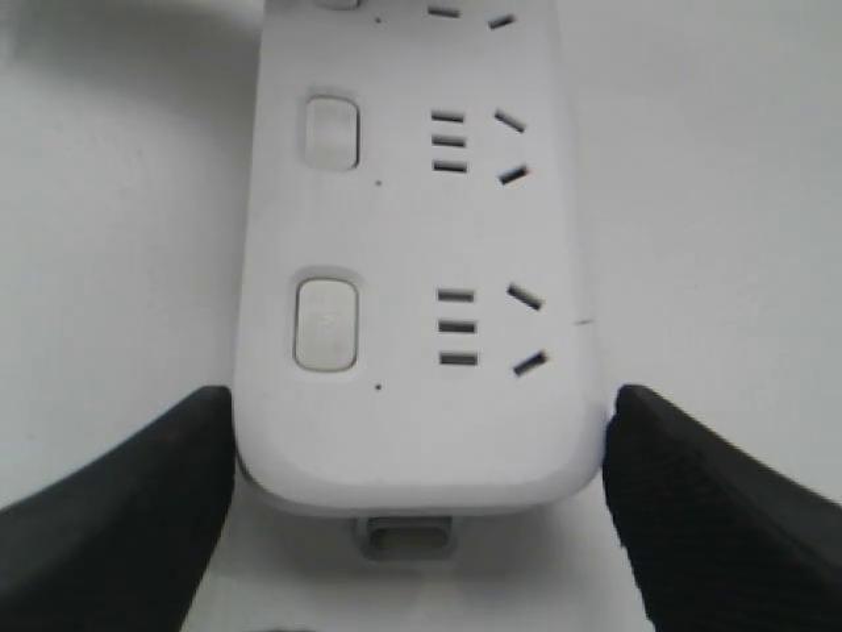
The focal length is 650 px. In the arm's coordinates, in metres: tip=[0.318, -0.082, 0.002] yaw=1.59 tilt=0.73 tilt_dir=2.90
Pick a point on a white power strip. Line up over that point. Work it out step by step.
White power strip: pixel (421, 263)
Spot straight below the gripper: (427, 459)
Gap right in the image ~ -0.004 m
Gap up in the image ~ 0.032 m
Image right, in the arm's axes = (cos(yaw), sin(yaw)) = (cos(1.59), sin(1.59)) = (-0.019, 1.000)
Image up, in the arm's axes = (-sin(yaw), cos(yaw)) = (-1.000, -0.019)
Move = gap right * image right + gap up * image up = -0.004 * (-0.019, 1.000) + 0.032 * (-1.000, -0.019) = (-0.032, -0.005) m
Target = tip + move = (0.318, -0.082) + (-0.032, -0.005) = (0.286, -0.087) m
Distance to move = sqrt((-0.032)**2 + (-0.005)**2) = 0.032 m
Lined up already (within 0.02 m)? 0.032 >= 0.02, so no
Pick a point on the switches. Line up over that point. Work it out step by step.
Switches: pixel (326, 323)
Spot straight below the gripper: (427, 459)
Gap right in the image ~ -0.021 m
Gap up in the image ~ 0.020 m
Image right, in the arm's axes = (cos(yaw), sin(yaw)) = (cos(1.59), sin(1.59)) = (-0.019, 1.000)
Image up, in the arm's axes = (-sin(yaw), cos(yaw)) = (-1.000, -0.019)
Move = gap right * image right + gap up * image up = -0.021 * (-0.019, 1.000) + 0.020 * (-1.000, -0.019) = (-0.020, -0.021) m
Target = tip + move = (0.318, -0.082) + (-0.020, -0.021) = (0.298, -0.103) m
Distance to move = sqrt((-0.020)**2 + (-0.021)**2) = 0.029 m
Lined up already (within 0.02 m)? 0.029 >= 0.02, so no
